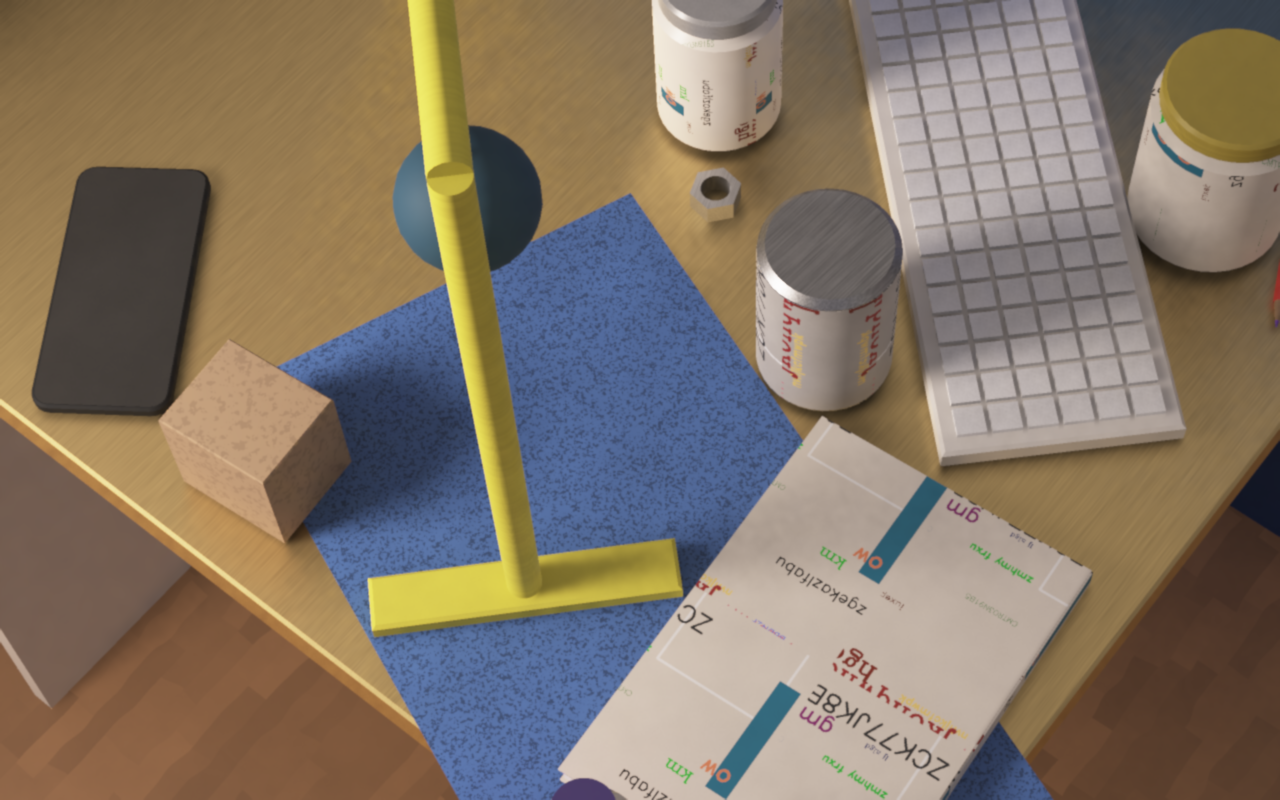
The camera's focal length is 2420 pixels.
Compute the depth of the nut at (x=715, y=183) in camera coordinates.
[1] 2.70 meters
[2] 0.70 meters
[3] 1.37 meters
3
Could you estimate how far the can at (x=827, y=298) is from the camera?
[1] 0.77 meters
[2] 1.21 meters
2
The point at (x=941, y=723) or the point at (x=1048, y=766): which one is nearer the camera?
[1] the point at (x=941, y=723)
[2] the point at (x=1048, y=766)
1
